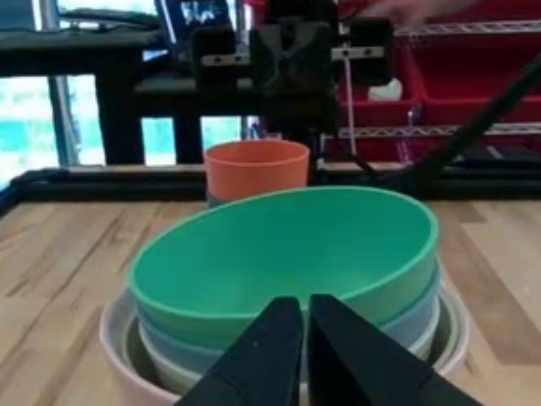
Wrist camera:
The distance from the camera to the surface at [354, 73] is 58.4 cm.
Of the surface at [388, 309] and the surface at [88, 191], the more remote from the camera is the surface at [88, 191].
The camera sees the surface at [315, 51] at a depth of 54.5 cm.
